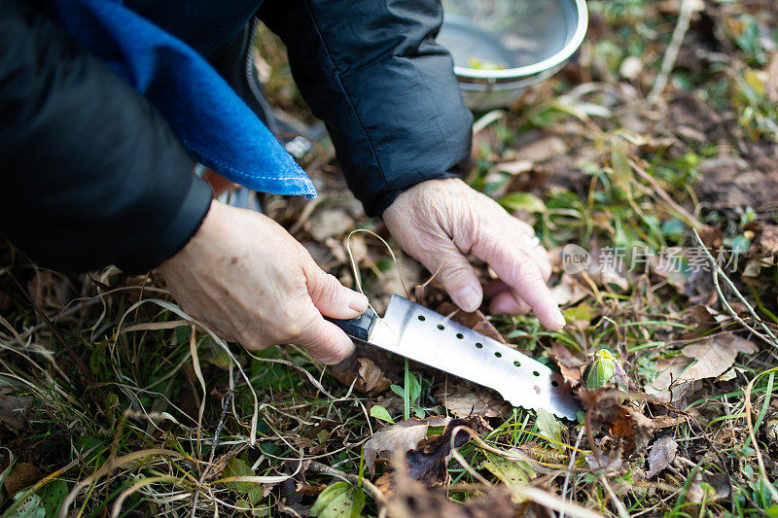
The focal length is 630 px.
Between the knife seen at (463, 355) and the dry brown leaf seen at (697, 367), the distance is 15.2 cm.
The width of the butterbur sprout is 2.5 cm.
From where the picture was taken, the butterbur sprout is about 37.2 cm away.
